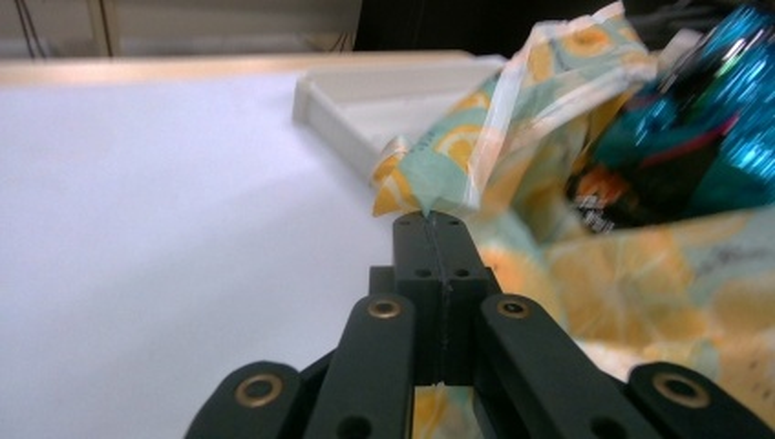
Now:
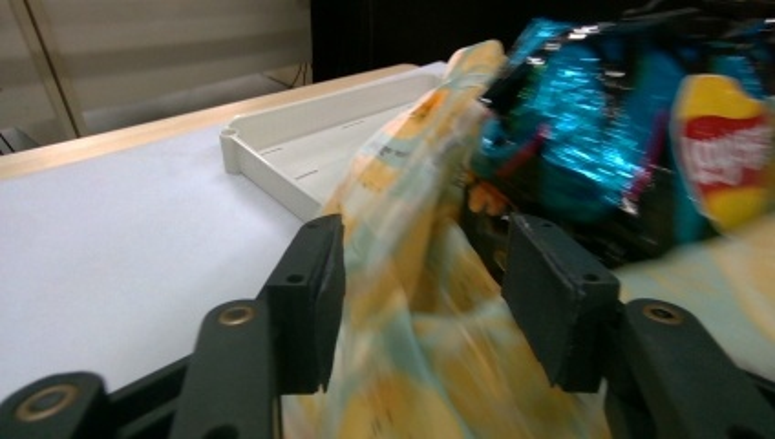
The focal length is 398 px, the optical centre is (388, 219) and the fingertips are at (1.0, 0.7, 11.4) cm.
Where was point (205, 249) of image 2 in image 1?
[274, 190]
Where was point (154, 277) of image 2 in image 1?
[224, 207]
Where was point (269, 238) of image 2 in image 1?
[334, 191]
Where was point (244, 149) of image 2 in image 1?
[320, 100]
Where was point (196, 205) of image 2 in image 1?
[264, 146]
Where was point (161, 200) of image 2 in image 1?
[230, 135]
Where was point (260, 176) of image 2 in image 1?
[331, 130]
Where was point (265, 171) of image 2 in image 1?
[340, 126]
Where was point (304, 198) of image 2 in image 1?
[373, 158]
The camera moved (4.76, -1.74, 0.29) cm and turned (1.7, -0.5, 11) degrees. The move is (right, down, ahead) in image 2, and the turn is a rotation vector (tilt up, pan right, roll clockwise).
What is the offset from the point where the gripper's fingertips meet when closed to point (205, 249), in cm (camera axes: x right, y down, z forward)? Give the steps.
Same point in image 1: (274, 190)
Lens distortion: small
Corrected for the turn = (274, 190) rotated by (-1.7, 0.5, -11) degrees = (276, 224)
Shift in x = 276 - 205 = 71 px
Pixels from centre = 276 - 388 = -112 px
Depth = (focal length * move right - pixels from centre * move ahead) / shift = (398 * 4.76 - (-112) * 0.29) / 71 = (1894.48 - (-32.48)) / 71 = 1926.96 / 71 = 27.1 cm
Right of the camera = (x - centre x) * depth / focal length = (205 - 388) * 27.1 / 398 = -12.5 cm
Down from the camera = (y - centre y) * depth / focal length = (249 - 219) * 27.1 / 398 = 2.0 cm
From the fingertips = (right, down, depth) - fingertips = (-12.5, 2.0, 27.1) - (1.0, 0.7, 11.4) = (-13.5, 1.3, 15.7) cm
Is that point where the fingertips would close? no
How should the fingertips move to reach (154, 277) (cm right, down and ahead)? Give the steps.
Same point in image 1: (224, 207)
Lens distortion: small
Corrected for the turn = (224, 207) rotated by (-1.7, 0.5, -11) degrees = (230, 250)
Shift in x = 230 - 154 = 76 px
Pixels from centre = 230 - 388 = -158 px
Depth = (focal length * move right - pixels from centre * move ahead) / shift = (398 * 4.76 - (-158) * 0.29) / 76 = (1894.48 - (-45.82)) / 76 = 1940.3 / 76 = 25.5 cm
Right of the camera = (x - centre x) * depth / focal length = (154 - 388) * 25.5 / 398 = -15.0 cm
Down from the camera = (y - centre y) * depth / focal length = (277 - 219) * 25.5 / 398 = 3.7 cm
From the fingertips = (right, down, depth) - fingertips = (-15.0, 3.7, 25.5) - (1.0, 0.7, 11.4) = (-16.0, 3.0, 14.1) cm
Is that point where the fingertips would close? no
